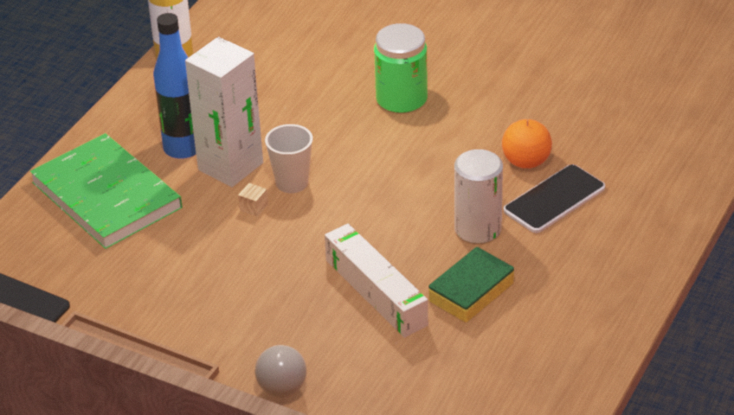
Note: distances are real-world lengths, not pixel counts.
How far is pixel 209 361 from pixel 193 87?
418 mm

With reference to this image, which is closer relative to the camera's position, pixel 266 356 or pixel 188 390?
pixel 188 390

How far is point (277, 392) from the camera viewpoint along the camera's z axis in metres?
2.366

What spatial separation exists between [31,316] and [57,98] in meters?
2.618

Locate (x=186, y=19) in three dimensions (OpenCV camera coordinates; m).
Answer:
(-0.280, -0.292, 2.903)

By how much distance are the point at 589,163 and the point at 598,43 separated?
298 millimetres

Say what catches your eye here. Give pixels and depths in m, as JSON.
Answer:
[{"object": "box", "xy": [225, 111], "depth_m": 2.625}, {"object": "block", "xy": [253, 200], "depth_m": 2.648}]

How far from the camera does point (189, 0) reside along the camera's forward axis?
4.630m

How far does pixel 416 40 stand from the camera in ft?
9.112

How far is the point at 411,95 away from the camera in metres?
2.810

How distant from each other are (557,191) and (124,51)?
2.025 m

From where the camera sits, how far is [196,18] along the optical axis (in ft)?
9.973

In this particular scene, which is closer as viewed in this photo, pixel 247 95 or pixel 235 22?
pixel 247 95

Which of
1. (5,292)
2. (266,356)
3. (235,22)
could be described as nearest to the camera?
(266,356)

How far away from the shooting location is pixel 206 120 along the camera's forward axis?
266.4 centimetres

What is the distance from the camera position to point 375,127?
2.811 metres

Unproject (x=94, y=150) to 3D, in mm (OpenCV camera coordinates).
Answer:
(-401, -85, 2756)

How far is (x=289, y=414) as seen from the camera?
1676 millimetres
